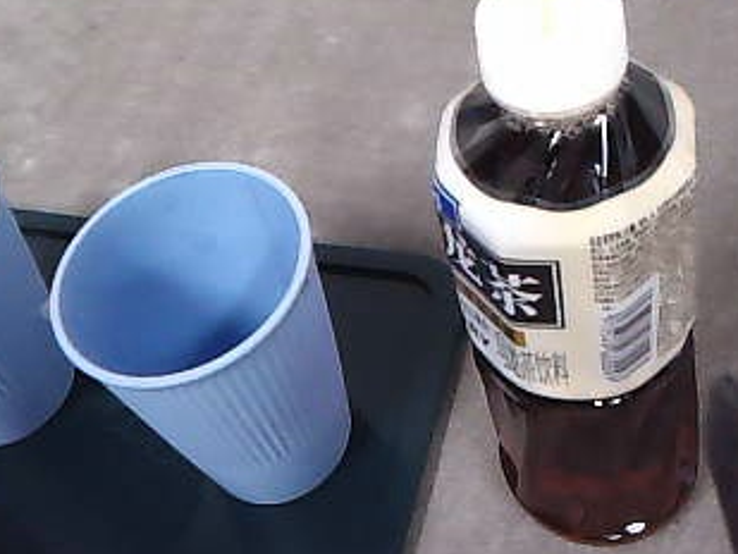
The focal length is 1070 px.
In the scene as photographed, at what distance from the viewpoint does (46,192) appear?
20.10 inches

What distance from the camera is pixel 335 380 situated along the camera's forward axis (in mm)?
372

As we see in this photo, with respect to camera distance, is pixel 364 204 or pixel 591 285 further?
pixel 364 204

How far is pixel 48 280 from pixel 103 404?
74 millimetres

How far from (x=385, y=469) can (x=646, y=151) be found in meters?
0.194

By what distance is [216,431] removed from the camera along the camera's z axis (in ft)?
1.095

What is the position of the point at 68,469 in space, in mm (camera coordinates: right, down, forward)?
(-115, 73, 419)

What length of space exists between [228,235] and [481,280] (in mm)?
133

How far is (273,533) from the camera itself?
0.388m

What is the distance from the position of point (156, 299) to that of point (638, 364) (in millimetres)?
173

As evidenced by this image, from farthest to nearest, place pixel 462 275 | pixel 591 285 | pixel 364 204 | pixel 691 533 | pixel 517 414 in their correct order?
pixel 364 204, pixel 691 533, pixel 517 414, pixel 462 275, pixel 591 285

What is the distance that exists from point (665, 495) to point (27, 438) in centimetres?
24.0

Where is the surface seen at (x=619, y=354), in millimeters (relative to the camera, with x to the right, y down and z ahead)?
(62, 19, 273)

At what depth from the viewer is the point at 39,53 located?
0.570 m

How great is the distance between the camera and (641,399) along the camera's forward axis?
298mm

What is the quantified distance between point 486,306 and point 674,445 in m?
0.097

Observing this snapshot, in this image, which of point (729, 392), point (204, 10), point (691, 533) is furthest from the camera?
point (204, 10)

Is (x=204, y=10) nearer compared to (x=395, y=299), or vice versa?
(x=395, y=299)

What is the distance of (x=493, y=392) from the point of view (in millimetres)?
323

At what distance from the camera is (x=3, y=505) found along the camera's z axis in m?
0.416

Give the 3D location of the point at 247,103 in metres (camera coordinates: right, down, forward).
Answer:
(-0.060, -0.085, 0.519)

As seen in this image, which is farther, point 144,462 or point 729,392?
point 144,462

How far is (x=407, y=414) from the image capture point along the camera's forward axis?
1.325 feet
